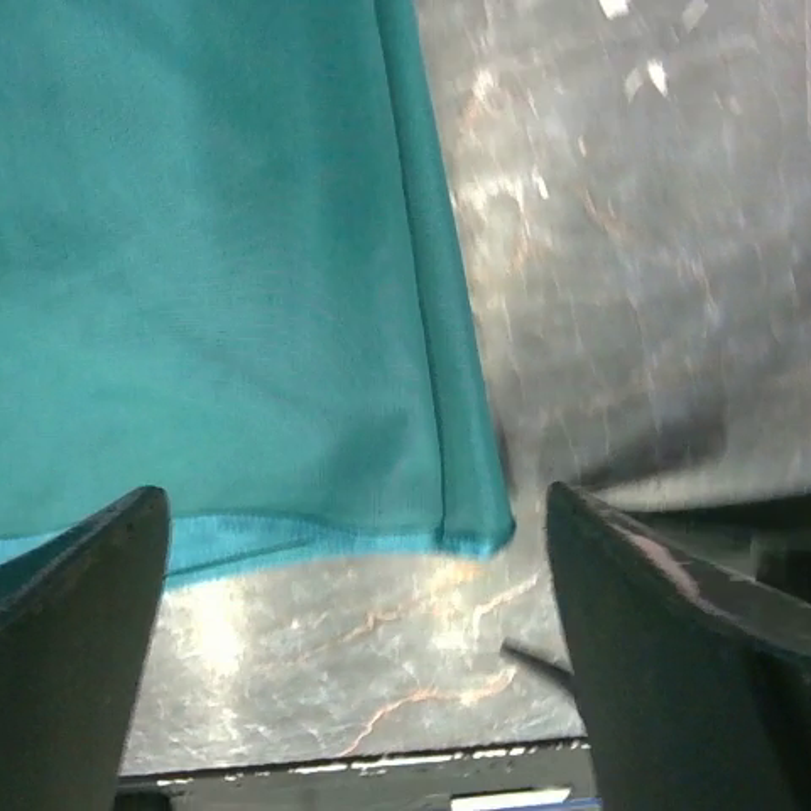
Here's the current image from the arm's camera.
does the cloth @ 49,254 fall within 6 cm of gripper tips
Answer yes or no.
no
